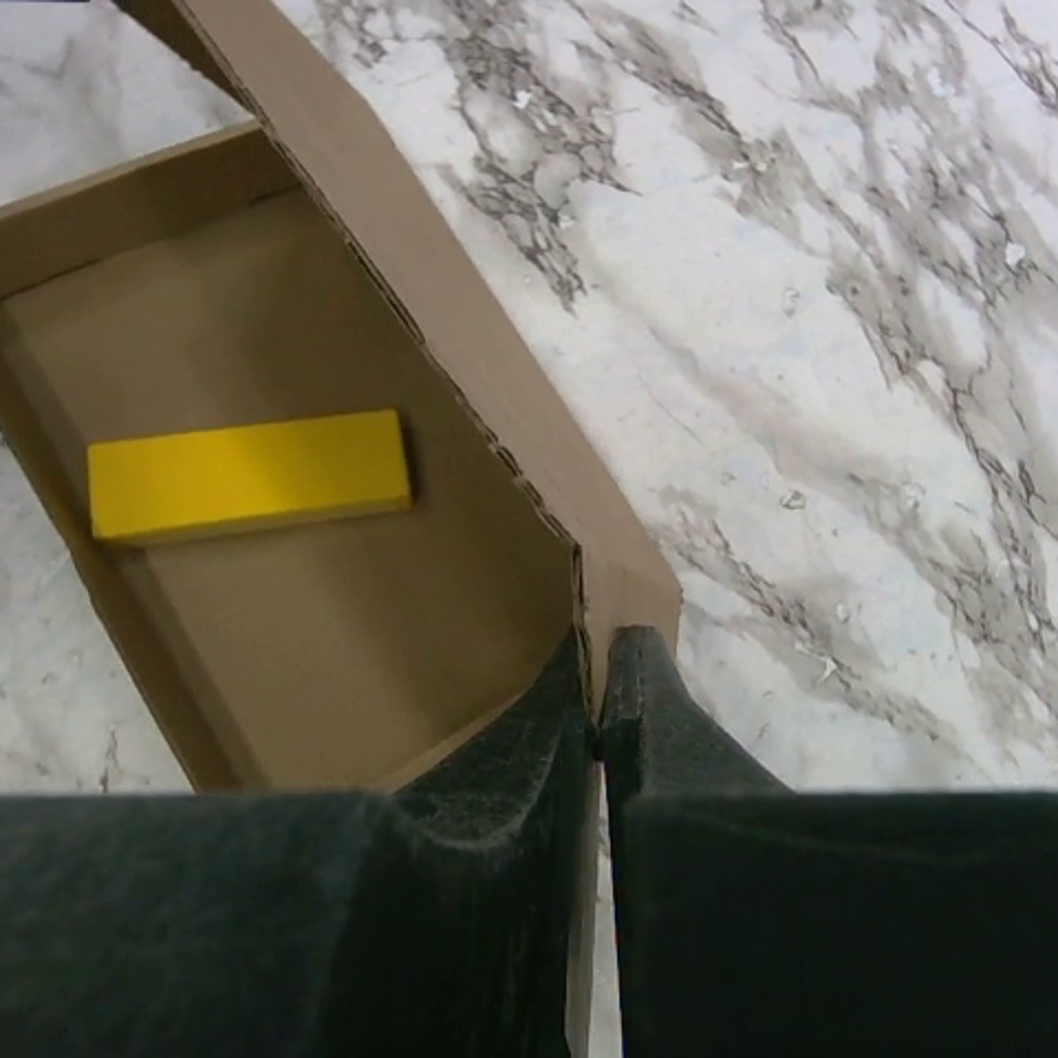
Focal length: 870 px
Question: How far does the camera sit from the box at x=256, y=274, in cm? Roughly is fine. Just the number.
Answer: 28

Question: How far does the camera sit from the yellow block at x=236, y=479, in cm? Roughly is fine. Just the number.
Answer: 25

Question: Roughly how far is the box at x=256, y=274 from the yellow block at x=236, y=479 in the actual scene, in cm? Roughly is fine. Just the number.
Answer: 8

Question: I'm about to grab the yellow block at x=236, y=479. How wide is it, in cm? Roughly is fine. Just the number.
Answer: 3

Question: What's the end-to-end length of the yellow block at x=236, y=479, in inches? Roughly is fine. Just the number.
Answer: 3

